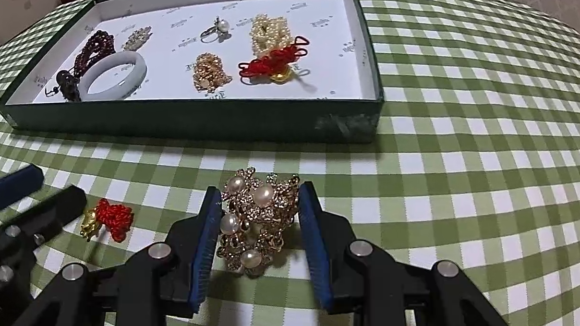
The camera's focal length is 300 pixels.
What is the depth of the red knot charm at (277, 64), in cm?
21.8
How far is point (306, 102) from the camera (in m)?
0.145
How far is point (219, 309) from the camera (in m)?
0.114
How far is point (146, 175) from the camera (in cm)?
17.2
